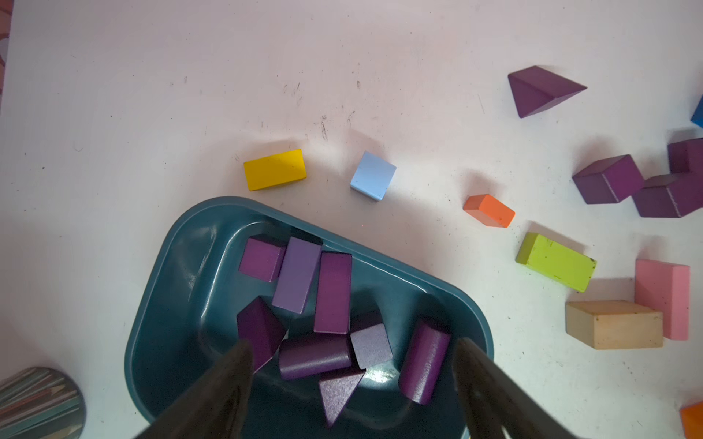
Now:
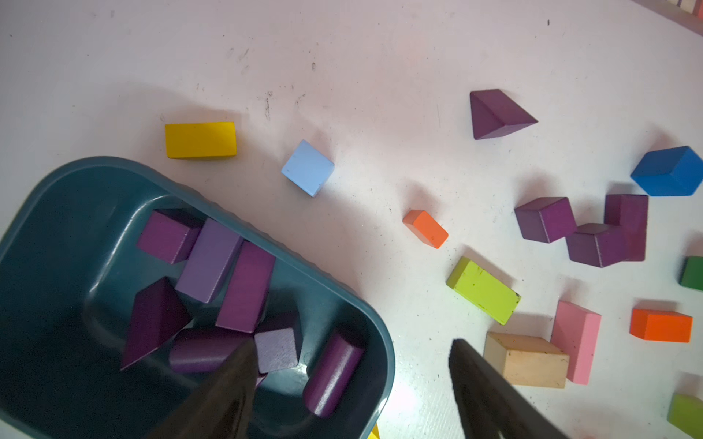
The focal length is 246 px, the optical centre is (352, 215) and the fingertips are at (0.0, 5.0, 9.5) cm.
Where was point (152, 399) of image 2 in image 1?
[269, 410]
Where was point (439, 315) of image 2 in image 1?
[514, 293]
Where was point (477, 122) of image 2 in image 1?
[521, 102]
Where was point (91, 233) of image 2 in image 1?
[202, 267]
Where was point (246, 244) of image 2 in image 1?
[325, 255]
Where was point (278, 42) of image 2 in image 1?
[324, 70]
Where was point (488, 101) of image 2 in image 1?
[530, 79]
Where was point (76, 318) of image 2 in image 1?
[195, 344]
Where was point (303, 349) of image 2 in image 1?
[390, 344]
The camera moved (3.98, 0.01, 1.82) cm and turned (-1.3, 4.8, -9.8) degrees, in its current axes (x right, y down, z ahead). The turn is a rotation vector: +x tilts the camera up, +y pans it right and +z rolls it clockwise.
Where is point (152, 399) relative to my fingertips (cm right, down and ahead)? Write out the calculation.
Match in image 1: (269, 410)
Lens distortion: small
Corrected for the turn = (269, 410) rotated by (1.3, -4.8, 9.8) degrees = (214, 389)
Parallax in x = 214 − 152 = 62 px
Pixels from centre = 214 − 352 = -138 px
Depth = (focal length × move right − pixels from centre × move ahead) ÷ parallax = (246 × 3.98 − (-138) × 1.82) ÷ 62 = (979.08 − (-251.16)) ÷ 62 = 1230.24 ÷ 62 = 19.8 cm
Right of the camera ≈ -16.2 cm
Down from the camera ≈ 13.9 cm
Offset = (right, down, depth) − fingertips = (-16.2, 13.9, 19.8) − (0.0, 5.0, 9.5) = (-16.2, 8.9, 10.3) cm
Between the fingers? no
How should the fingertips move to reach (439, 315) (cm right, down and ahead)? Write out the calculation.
Match in image 1: (514, 293)
Lens distortion: small
Corrected for the turn = (514, 293) rotated by (1.3, -4.8, 9.8) degrees = (471, 307)
Parallax in x = 471 − 439 = 32 px
Pixels from centre = 471 − 352 = 119 px
Depth = (focal length × move right − pixels from centre × move ahead) ÷ parallax = (246 × 3.98 − 119 × 1.82) ÷ 32 = (979.08 − 216.58) ÷ 32 = 762.5 ÷ 32 = 23.8 cm
Right of the camera ≈ 8.4 cm
Down from the camera ≈ 9.1 cm
Offset = (right, down, depth) − fingertips = (8.4, 9.1, 23.8) − (0.0, 5.0, 9.5) = (8.4, 4.1, 14.3) cm
Between the fingers? no
